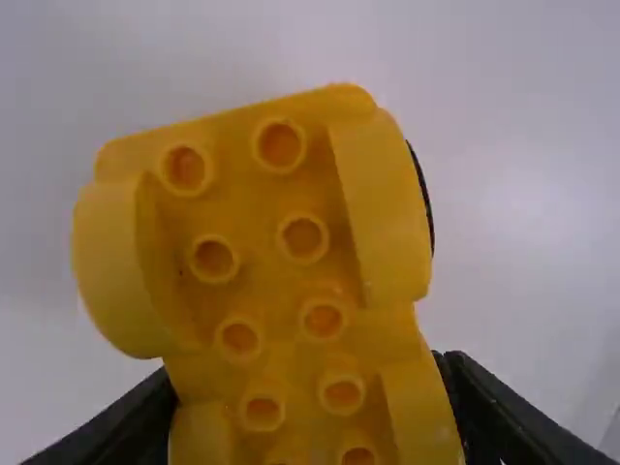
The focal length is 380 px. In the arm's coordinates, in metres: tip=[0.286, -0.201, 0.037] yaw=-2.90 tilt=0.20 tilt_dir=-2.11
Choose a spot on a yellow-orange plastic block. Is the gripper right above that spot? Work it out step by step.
Yellow-orange plastic block: at (253, 247)
Spot straight below the gripper: (320, 373)
Offset right in the image ~ -0.014 m
Offset up in the image ~ 0.039 m
Image right, in the arm's axes = (cos(yaw), sin(yaw)) = (cos(-2.90), sin(-2.90)) = (-0.971, -0.239)
Image up, in the arm's axes = (-sin(yaw), cos(yaw)) = (0.239, -0.971)
Move = offset right * image right + offset up * image up = -0.014 * (-0.971, -0.239) + 0.039 * (0.239, -0.971) = (0.023, -0.035) m
Goal = tip + move = (0.286, -0.201) + (0.023, -0.035) = (0.309, -0.236) m
Length of the move = sqrt(0.023**2 + (-0.035)**2) = 0.042 m
Lined up (within 0.02 m)? 0.042 >= 0.02, so no
